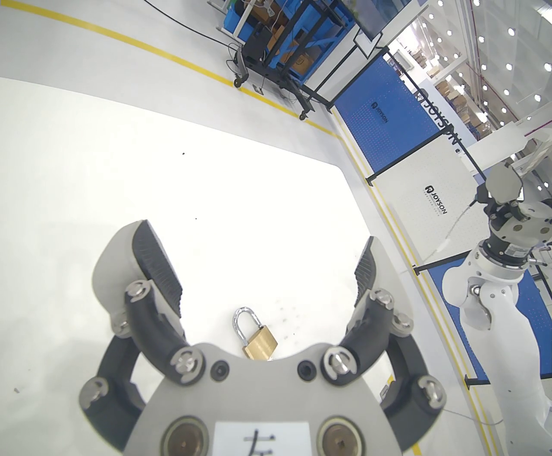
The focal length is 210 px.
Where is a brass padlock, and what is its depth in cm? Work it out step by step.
Location: (261, 344)
Endpoints: (242, 341), (265, 326)
Size in pixels = √((265 − 242)² + (341 − 326)²) = 27 px
Actual size ≈ 3.8 cm
Depth = focal length × actual size ÷ size in pixels = 210 × 3.8 ÷ 27 = 29.6 cm
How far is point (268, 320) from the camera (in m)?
0.309
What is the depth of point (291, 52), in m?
2.398
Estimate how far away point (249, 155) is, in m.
0.434
